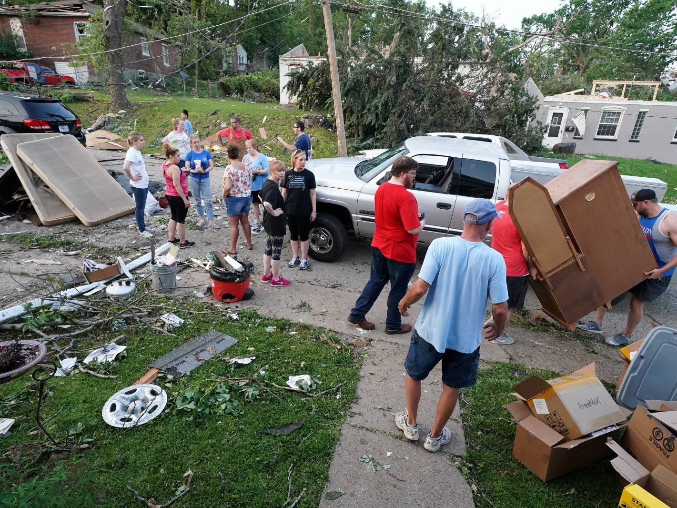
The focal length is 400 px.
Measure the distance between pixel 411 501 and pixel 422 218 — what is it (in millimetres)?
2801

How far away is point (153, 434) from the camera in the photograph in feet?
9.95

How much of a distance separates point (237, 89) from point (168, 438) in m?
24.4

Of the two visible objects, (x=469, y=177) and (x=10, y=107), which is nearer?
(x=469, y=177)

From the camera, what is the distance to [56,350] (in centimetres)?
390

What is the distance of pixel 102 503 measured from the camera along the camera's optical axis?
2495 mm

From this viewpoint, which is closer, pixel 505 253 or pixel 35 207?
pixel 505 253

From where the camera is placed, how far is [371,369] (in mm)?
3964

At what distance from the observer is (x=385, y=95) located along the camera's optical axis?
41.7 ft

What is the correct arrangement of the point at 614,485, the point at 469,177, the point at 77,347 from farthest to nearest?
the point at 469,177 → the point at 77,347 → the point at 614,485

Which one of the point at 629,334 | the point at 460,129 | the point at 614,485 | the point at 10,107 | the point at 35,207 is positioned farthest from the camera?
the point at 460,129

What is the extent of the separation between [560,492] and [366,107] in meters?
12.6

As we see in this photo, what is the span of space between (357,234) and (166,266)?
110 inches

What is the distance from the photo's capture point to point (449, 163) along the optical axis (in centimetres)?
575

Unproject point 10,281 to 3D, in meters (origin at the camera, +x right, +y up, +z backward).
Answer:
(-4.32, -0.37, -5.25)

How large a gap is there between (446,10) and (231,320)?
13.0 meters

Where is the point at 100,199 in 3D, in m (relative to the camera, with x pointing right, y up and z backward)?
(-4.69, 1.07, -7.83)

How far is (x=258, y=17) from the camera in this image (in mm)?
38491

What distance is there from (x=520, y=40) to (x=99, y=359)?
2770cm

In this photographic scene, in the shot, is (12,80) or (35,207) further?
(12,80)

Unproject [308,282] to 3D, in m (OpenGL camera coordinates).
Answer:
(-0.44, -0.41, -5.75)

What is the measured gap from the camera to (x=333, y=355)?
4121 millimetres

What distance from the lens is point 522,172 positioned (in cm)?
600
